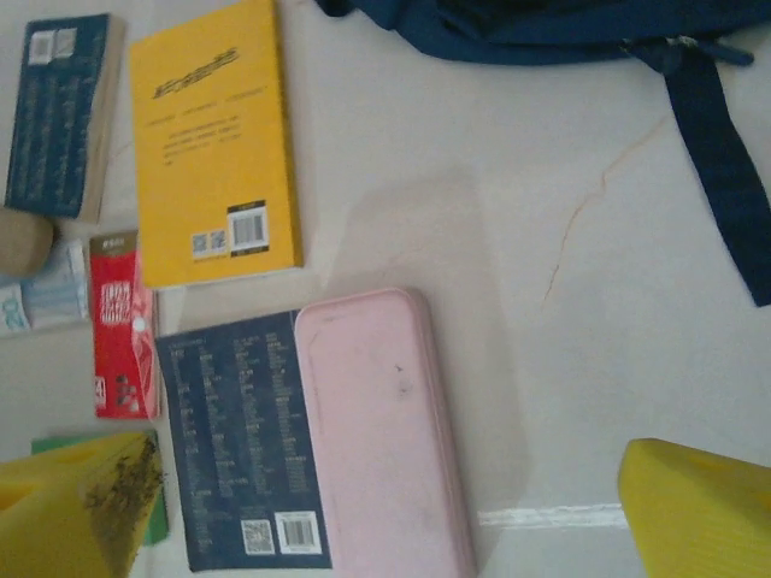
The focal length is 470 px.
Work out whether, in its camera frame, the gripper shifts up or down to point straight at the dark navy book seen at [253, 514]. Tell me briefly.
Down.

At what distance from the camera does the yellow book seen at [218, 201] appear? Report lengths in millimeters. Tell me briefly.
Approximately 360 mm.

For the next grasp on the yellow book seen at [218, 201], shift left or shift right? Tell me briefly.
Should be left.

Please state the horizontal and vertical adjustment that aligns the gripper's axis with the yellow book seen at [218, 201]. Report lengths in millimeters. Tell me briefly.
Shift 130 mm to the left and 29 mm down.

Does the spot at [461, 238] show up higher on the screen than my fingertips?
Yes.

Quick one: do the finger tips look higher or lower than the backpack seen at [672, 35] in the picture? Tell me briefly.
In the picture, the finger tips appear lower than the backpack seen at [672, 35].

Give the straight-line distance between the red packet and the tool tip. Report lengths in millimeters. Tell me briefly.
Roughly 385 mm.

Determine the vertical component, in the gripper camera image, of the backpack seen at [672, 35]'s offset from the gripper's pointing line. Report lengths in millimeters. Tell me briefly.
Target offset 82 mm up.

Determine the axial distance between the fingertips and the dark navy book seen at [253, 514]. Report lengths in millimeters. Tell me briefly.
Still 166 mm.

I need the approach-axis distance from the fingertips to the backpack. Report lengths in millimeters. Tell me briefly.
About 205 mm.

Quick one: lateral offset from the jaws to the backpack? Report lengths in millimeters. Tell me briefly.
145 mm to the right, approximately.

